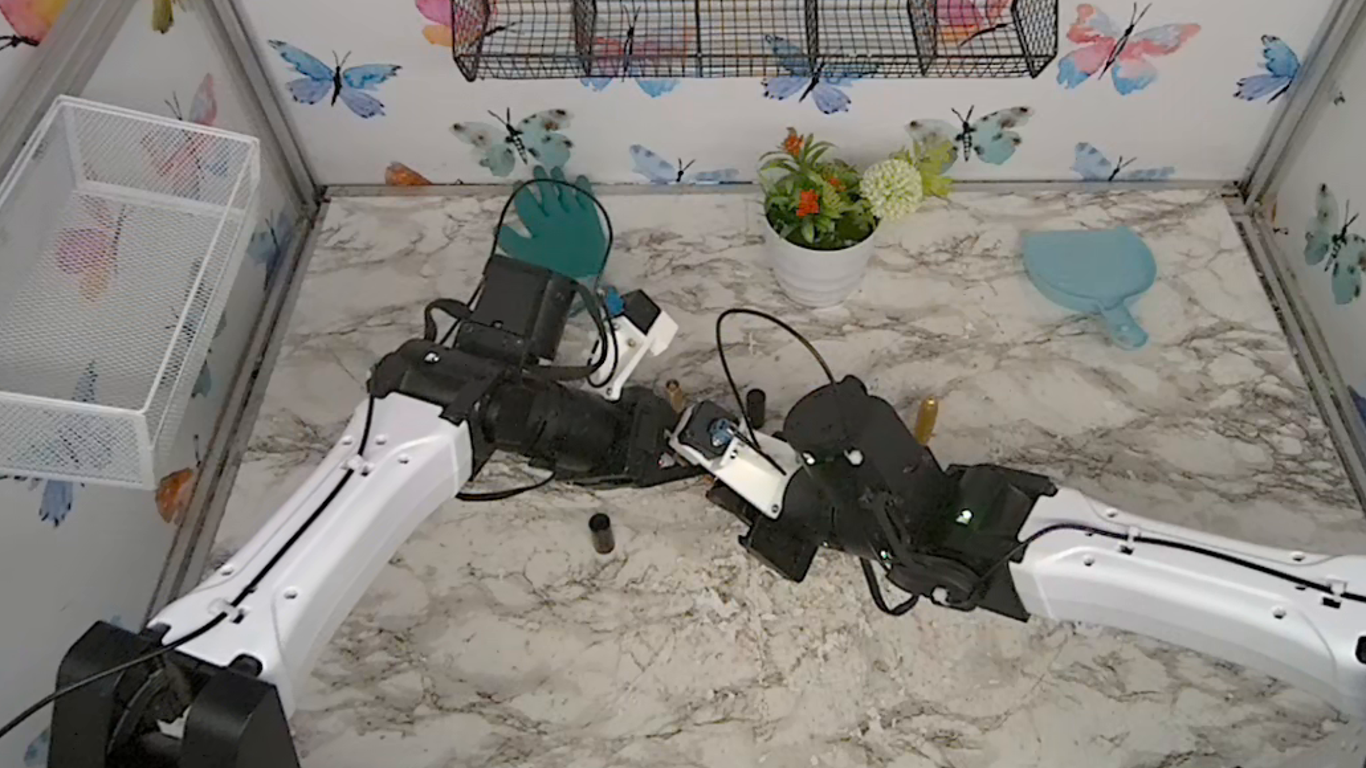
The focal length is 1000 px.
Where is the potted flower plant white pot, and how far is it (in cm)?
(823, 213), 100.5 cm
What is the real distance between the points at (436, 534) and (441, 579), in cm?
4.6
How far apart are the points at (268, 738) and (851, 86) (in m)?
0.923
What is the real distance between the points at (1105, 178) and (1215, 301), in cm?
22.4
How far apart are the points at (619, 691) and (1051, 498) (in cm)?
45.7
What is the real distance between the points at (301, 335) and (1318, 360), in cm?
113.7
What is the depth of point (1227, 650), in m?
0.502
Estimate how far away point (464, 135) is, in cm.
121.7
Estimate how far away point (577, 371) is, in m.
0.714
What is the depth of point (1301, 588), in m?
0.477
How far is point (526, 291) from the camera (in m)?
0.655
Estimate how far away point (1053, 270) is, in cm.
114.5
